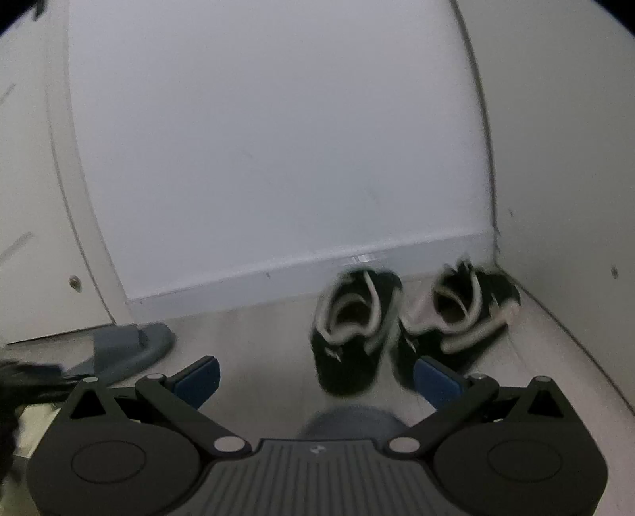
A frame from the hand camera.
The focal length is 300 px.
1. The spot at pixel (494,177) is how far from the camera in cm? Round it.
40
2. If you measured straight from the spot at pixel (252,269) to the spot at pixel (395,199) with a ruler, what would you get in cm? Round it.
26
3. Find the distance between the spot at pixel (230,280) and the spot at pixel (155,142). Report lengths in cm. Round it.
28
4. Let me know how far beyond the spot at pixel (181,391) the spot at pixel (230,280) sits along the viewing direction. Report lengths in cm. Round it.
41
